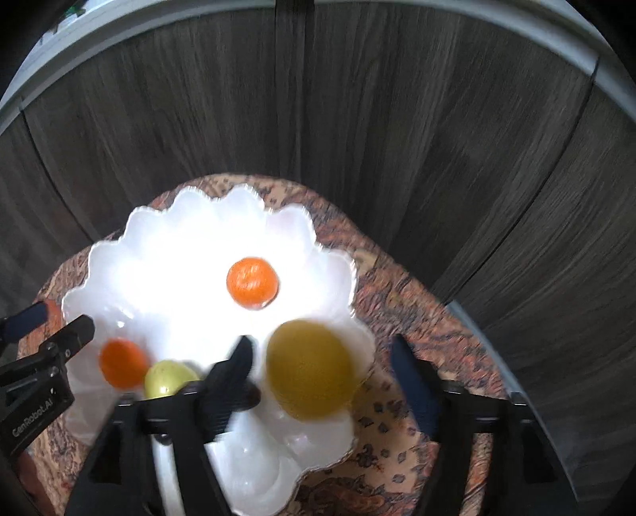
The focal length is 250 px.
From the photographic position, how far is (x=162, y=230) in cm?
21.4

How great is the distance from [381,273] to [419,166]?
0.127 meters

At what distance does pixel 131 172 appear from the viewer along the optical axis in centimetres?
27.4

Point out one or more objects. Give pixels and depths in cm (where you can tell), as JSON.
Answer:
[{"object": "lemon", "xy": [311, 370]}, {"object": "green grape", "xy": [169, 377], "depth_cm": 13.8}]

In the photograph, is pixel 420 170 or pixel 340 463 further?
pixel 420 170

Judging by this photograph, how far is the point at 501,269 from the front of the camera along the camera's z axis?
0.671ft

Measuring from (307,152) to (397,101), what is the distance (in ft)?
0.802

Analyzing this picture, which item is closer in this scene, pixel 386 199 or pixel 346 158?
pixel 386 199

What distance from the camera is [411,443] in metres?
0.160

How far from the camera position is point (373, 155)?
0.286 meters

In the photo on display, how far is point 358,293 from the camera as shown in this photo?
0.767 ft

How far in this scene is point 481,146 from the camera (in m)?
0.161

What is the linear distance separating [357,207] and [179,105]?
324 mm

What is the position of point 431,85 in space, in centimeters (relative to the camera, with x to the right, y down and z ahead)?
(10.4, -17.8, 16.4)

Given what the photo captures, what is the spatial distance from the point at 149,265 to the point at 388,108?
1.024ft

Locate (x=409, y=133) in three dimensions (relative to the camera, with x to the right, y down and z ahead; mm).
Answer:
(95, -151, 222)

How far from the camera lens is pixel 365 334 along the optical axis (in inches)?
5.88

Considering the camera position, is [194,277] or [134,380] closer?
[134,380]
